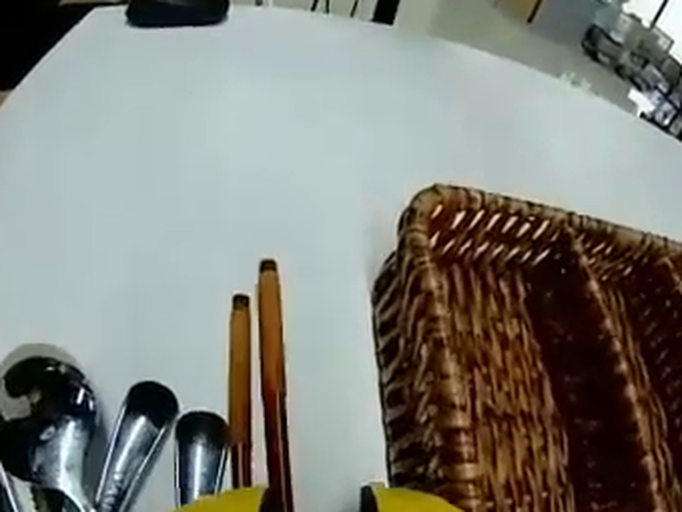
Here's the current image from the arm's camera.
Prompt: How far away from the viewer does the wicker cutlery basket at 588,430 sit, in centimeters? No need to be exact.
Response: ~14 cm

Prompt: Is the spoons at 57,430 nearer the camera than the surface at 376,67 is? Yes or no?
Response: Yes

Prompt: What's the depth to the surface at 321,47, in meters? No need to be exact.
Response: ~0.34 m

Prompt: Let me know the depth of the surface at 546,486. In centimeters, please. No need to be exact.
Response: ~14 cm

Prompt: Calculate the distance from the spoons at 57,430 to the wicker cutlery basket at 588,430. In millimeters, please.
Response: ~205 mm

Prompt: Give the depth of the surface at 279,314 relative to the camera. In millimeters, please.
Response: ~169 mm

